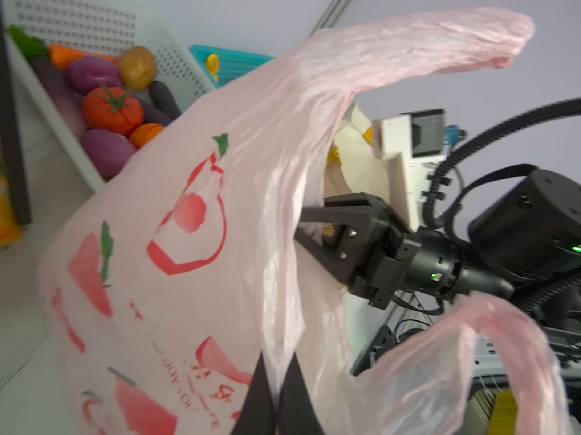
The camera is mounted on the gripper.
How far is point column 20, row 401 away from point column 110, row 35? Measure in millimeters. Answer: 507 millimeters.
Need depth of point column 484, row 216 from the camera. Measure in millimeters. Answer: 200 millimeters.
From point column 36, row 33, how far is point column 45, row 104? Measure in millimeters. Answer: 203 millimeters.
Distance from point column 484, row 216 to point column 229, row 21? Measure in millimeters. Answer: 633 millimeters.
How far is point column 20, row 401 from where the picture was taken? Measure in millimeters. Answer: 222 millimeters.
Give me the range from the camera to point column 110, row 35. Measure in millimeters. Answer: 415 millimeters.
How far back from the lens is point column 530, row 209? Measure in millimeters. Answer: 170 millimeters.
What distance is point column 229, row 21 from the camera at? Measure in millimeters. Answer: 561 millimeters.
